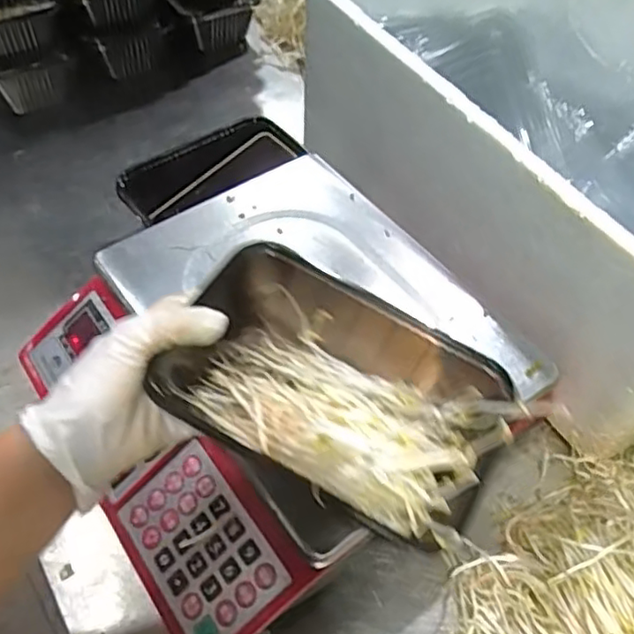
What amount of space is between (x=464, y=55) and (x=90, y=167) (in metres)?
0.412

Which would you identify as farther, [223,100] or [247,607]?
[223,100]

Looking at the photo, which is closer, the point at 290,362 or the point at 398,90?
the point at 290,362

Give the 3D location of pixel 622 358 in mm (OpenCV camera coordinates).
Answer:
(208, 28, 442)

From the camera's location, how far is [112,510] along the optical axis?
45.3 centimetres

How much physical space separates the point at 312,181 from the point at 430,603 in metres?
0.344

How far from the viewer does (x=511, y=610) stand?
449mm

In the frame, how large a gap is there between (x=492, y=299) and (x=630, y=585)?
245mm

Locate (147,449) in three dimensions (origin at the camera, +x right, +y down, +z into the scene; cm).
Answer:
(-9.3, 7.3, 35.5)

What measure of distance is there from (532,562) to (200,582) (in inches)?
9.08

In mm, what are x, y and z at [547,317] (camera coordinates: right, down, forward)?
(178, 0, 502)

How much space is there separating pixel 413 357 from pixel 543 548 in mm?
189

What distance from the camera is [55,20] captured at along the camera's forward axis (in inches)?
28.41

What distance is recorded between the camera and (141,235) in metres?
0.525

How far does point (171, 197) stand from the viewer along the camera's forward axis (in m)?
0.662

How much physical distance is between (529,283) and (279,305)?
8.51 inches

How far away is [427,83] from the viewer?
0.513m

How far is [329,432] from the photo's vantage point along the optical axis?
359 mm

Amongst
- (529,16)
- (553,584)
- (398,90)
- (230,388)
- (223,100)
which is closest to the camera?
(230,388)

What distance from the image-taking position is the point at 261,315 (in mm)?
410

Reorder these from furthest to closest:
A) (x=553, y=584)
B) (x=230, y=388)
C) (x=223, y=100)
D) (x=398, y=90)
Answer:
1. (x=223, y=100)
2. (x=398, y=90)
3. (x=553, y=584)
4. (x=230, y=388)

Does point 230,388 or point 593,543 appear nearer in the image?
point 230,388

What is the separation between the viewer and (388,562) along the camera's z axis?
472mm
